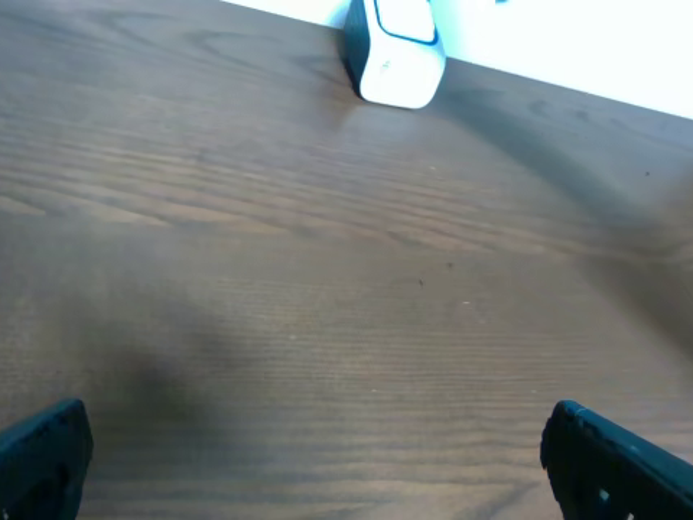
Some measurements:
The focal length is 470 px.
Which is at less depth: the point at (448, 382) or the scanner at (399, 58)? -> Pretty sure it's the point at (448, 382).
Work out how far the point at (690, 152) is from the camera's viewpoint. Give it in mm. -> 753 mm, roughly.
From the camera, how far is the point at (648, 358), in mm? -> 407 mm or so.
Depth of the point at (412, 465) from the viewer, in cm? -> It's 27.0 cm away.
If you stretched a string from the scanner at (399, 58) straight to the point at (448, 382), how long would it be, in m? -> approx 0.317 m
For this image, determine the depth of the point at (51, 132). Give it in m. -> Roughly 0.319 m.
